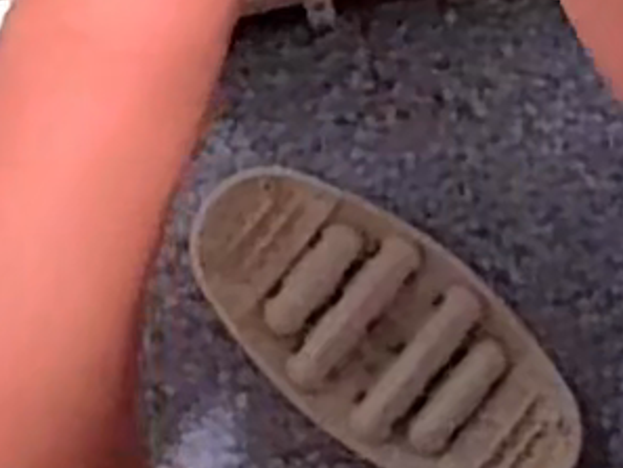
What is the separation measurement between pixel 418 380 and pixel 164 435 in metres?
0.169

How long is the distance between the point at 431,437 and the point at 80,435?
49.9cm

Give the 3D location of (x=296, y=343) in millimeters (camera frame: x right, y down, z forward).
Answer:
(-9, 68, 875)

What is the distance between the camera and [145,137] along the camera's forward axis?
380 mm

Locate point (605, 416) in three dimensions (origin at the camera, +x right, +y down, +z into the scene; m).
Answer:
(0.187, 0.116, 0.885)

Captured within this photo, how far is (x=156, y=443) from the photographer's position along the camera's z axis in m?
0.902

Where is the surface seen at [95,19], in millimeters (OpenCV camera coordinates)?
(-56, -56, 367)

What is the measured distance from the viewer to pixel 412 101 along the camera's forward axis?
2.952 ft

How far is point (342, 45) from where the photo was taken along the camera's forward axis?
0.902 metres

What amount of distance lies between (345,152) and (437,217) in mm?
73

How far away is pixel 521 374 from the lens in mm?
866

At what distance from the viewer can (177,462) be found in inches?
35.52

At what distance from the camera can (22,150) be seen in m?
0.380

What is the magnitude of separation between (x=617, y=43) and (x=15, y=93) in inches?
6.57

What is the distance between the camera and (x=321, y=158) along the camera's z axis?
0.904m

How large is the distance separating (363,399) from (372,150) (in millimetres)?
161

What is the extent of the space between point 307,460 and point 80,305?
52.2 centimetres

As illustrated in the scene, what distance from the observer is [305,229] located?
878mm
